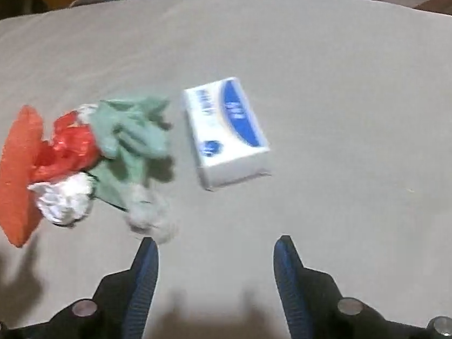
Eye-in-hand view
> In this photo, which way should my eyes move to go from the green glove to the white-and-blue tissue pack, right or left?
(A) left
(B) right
(B) right
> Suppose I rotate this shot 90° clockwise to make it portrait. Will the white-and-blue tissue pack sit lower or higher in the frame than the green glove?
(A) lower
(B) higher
(A) lower
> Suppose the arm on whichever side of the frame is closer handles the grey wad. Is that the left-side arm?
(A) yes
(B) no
(A) yes
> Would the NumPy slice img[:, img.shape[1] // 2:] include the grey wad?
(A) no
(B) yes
(A) no
